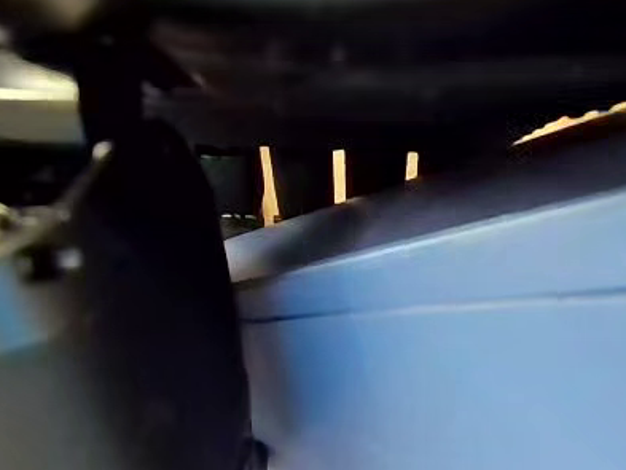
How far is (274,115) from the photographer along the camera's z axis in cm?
6.4

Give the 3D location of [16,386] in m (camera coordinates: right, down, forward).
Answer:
(-0.031, 0.016, 0.054)

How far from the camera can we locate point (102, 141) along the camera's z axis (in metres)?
0.053

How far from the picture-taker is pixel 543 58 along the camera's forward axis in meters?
0.052

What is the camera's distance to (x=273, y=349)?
0.082m

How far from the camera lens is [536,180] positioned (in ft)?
0.155

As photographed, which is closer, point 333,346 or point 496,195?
point 496,195

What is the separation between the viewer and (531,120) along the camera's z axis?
6.0 cm

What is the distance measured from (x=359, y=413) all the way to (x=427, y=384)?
1.8 centimetres

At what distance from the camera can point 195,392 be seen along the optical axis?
0.067 metres

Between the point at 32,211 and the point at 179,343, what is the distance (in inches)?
0.93

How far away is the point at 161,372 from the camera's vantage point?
0.061 meters

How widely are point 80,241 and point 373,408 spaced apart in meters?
0.048

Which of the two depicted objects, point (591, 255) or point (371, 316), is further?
point (371, 316)

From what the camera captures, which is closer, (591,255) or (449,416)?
(591,255)

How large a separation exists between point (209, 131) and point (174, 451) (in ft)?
0.142

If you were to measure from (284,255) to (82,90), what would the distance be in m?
0.034

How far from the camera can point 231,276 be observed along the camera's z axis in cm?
8.0

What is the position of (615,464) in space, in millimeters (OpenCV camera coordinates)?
(34, 26, 51)

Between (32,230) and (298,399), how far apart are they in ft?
0.176

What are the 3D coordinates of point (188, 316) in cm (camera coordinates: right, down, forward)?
(-1.6, 1.1, 6.4)
